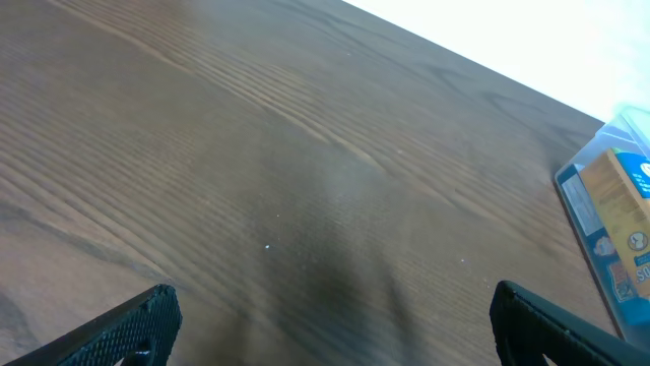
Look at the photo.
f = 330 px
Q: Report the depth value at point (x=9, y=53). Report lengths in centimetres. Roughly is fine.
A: 29 centimetres
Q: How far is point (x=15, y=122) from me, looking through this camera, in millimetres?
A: 249 millimetres
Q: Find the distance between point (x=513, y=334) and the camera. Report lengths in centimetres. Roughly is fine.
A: 8 centimetres
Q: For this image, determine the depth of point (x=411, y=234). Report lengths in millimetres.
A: 280 millimetres
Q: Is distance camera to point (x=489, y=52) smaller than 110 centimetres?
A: yes
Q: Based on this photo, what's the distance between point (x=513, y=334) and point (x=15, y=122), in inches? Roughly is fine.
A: 13 inches
